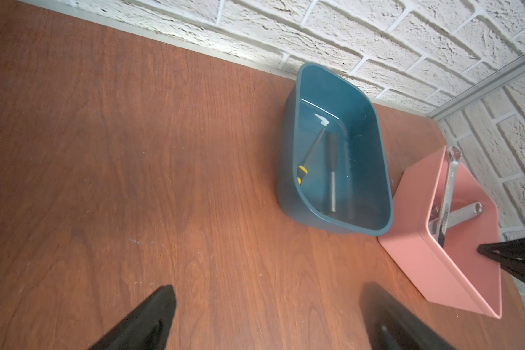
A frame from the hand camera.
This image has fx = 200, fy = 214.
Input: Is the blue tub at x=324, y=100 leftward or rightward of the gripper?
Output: right
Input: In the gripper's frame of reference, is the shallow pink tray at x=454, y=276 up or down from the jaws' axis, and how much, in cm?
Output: down: 15 cm
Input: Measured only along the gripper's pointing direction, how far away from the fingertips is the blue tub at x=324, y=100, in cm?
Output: 33 cm
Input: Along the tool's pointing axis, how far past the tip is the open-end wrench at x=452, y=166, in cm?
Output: 26 cm
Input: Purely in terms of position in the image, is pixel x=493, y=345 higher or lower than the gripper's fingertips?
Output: lower
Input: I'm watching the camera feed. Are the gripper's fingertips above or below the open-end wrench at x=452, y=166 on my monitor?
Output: below
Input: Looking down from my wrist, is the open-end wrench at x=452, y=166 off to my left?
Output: no
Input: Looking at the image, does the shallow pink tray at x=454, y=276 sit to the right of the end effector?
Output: yes
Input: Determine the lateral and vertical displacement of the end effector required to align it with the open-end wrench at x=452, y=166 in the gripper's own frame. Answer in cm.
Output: right: 33 cm, then down: 6 cm
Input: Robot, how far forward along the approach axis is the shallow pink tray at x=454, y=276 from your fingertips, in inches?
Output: 5 in
